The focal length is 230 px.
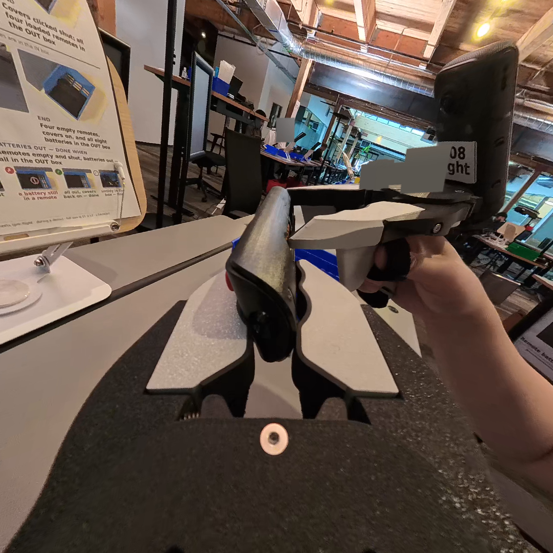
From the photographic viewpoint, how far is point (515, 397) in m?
0.224

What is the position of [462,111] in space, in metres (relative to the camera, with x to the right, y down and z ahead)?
(0.126, -0.112, 0.157)

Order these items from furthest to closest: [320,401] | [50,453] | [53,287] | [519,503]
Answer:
[519,503] → [53,287] → [50,453] → [320,401]

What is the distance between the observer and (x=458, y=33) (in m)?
3.851

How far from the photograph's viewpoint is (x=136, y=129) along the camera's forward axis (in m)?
4.411

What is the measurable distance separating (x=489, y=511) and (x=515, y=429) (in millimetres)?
294

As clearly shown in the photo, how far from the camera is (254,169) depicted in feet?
5.204

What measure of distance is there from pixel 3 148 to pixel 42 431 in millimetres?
286

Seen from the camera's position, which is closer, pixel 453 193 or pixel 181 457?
pixel 181 457

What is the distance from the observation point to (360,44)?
14.399ft

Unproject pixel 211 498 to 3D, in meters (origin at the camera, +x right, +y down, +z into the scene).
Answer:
(-0.011, 0.040, 0.041)

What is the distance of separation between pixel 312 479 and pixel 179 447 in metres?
0.027

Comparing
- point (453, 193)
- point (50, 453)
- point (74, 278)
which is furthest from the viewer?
point (74, 278)

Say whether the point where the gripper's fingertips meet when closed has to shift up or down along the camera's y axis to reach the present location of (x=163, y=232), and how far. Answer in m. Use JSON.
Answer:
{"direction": "up", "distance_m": 0.116}

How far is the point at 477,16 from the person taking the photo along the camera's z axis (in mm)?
3420

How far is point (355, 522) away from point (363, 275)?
0.474 feet

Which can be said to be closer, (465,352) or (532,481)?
(465,352)

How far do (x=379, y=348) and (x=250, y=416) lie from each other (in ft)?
0.966

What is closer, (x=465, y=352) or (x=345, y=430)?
(x=345, y=430)

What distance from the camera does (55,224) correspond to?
275 millimetres

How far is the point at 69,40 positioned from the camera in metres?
0.266

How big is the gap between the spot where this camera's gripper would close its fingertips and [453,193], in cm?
14.5

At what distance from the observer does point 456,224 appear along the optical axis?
17.5cm

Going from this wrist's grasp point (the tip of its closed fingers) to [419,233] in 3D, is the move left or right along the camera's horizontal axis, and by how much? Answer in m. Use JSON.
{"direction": "right", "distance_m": 0.092}

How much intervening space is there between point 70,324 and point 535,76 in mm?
6939

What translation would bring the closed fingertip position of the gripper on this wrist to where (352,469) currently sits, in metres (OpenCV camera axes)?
(0.016, 0.046, -0.099)

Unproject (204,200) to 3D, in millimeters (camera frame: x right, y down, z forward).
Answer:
(-942, -1002, 3040)
